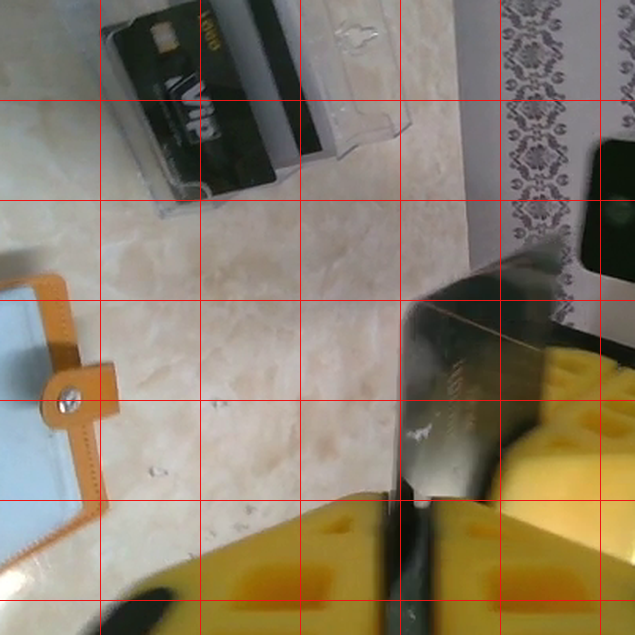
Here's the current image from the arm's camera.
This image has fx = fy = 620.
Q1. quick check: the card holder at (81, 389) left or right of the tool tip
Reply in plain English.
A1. Left for the card holder at (81, 389).

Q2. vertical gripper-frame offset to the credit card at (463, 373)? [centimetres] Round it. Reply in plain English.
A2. Around 2 centimetres up, I think.

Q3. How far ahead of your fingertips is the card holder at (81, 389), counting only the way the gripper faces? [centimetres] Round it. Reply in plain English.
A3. The card holder at (81, 389): 13 centimetres.

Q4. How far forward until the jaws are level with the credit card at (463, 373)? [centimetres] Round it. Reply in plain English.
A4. Looks like 1 centimetre.

